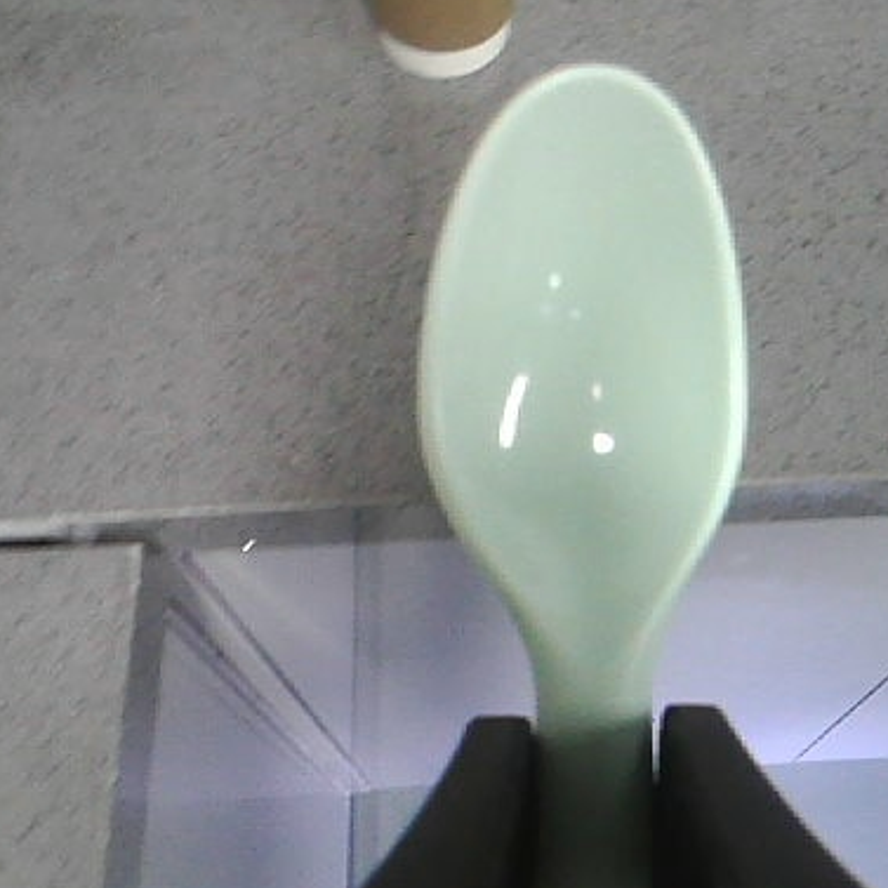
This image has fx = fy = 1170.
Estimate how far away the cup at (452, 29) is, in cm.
52.6
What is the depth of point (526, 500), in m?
0.126
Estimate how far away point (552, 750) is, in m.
0.122
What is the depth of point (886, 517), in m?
0.479
